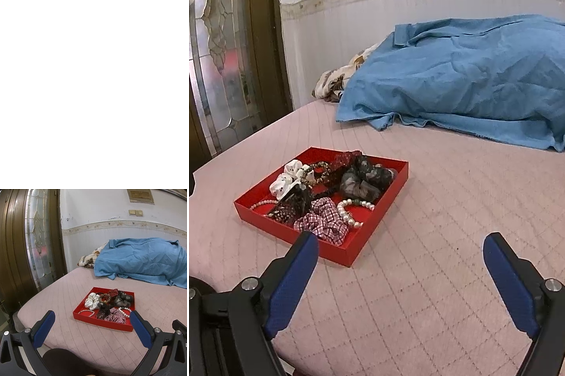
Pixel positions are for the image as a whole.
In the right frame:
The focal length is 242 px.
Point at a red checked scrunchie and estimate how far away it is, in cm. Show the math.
Pixel: (326, 223)
Opposite edges: (308, 212), (349, 229)
Apparent size = √((349 − 308)² + (229 − 212)²) = 44 px
Real size ≈ 6.3 cm
Depth = focal length × real size / apparent size = 242 × 6.3 / 44 = 34.6 cm
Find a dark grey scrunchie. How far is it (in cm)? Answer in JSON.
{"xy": [361, 183], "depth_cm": 38.7}
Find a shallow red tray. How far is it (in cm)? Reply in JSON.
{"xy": [330, 253], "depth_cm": 28.3}
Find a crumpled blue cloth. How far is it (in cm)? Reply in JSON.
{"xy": [491, 82], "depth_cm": 61.5}
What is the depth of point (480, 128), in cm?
65.1
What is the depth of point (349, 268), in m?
0.281
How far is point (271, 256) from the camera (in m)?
0.292
